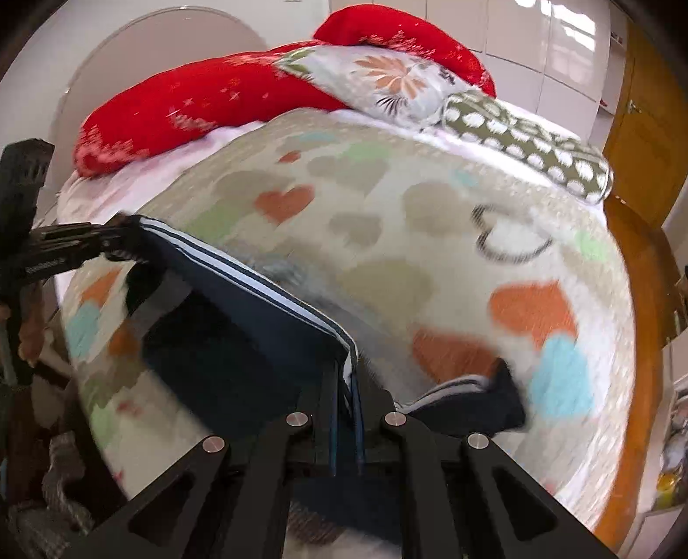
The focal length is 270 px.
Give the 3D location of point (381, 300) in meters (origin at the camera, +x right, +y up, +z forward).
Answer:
(0.036, -0.020, 0.255)

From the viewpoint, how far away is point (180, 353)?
218mm

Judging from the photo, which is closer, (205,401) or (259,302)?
(259,302)

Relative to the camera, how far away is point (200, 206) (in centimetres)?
38.2

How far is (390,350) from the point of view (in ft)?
0.73

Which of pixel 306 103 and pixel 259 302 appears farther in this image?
pixel 306 103

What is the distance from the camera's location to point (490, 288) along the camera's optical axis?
9.99 inches

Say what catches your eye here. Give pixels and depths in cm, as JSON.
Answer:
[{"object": "heart-patterned blanket", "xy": [386, 239], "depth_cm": 30.6}]

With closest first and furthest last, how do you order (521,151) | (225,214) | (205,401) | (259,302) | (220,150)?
(259,302), (205,401), (225,214), (521,151), (220,150)

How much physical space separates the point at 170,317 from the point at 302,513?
228 mm

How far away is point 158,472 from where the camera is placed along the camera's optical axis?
0.492 ft

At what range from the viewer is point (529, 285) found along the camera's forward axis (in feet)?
0.81

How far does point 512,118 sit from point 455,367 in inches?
23.17

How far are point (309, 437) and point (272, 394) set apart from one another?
0.14 meters

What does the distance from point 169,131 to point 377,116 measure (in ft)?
1.85

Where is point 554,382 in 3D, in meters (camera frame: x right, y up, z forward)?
(0.200, -0.093, 0.181)

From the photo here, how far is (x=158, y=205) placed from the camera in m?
0.40

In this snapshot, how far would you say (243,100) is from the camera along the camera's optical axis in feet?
1.81
